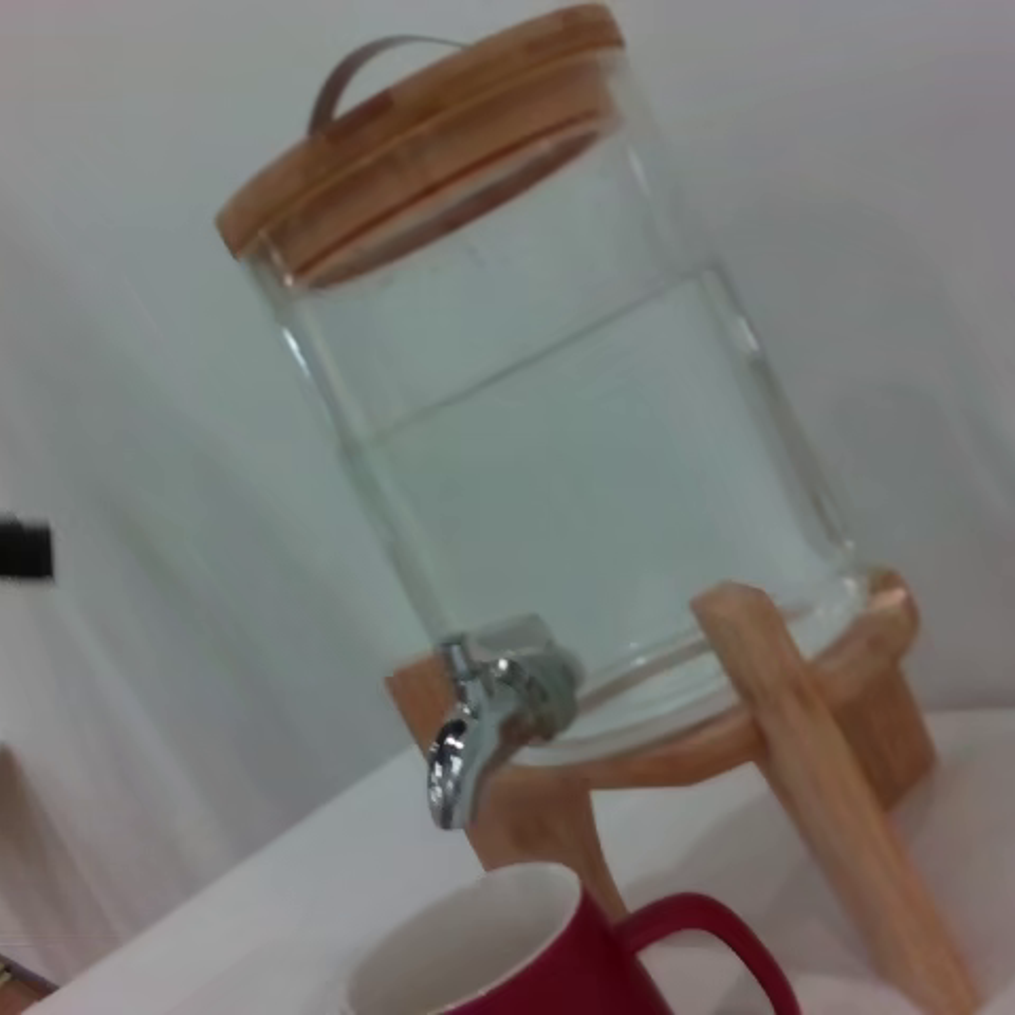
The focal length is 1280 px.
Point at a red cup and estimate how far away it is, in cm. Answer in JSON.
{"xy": [574, 963], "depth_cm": 35.7}
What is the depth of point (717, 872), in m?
0.56
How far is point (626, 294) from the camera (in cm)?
40.3
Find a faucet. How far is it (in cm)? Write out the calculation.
Location: (512, 675)
Opposite edges: (446, 717), (562, 729)
Size in the image = √((562 − 446)² + (729 − 717)²) = 117 px
Physical size ≈ 3.9 cm
Depth = focal length × physical size ÷ size in the image = 1280 × 3.9 ÷ 117 = 42.7 cm
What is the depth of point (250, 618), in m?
1.04
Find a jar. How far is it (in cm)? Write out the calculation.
Location: (517, 333)
Opposite edges: (348, 467), (733, 293)
Size in the image = √((733 − 348)² + (467 − 293)²) = 422 px
Physical size ≈ 13.8 cm
Depth = focal length × physical size ÷ size in the image = 1280 × 13.8 ÷ 422 = 41.9 cm
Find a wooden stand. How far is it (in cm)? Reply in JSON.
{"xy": [832, 730], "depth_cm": 37.6}
